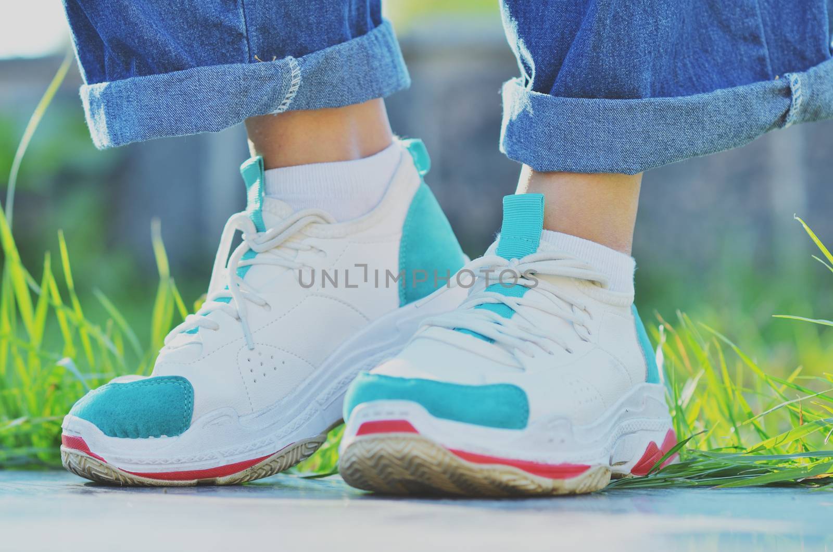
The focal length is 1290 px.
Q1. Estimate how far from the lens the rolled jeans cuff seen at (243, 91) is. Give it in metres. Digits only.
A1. 0.693

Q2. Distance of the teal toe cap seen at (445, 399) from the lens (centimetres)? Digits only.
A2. 60.2

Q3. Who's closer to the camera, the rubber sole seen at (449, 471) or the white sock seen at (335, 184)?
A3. rubber sole

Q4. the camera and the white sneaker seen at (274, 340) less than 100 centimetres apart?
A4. yep

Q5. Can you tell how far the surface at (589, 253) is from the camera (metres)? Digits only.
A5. 0.690

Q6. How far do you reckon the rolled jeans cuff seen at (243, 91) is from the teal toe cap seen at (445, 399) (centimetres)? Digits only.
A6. 21.0

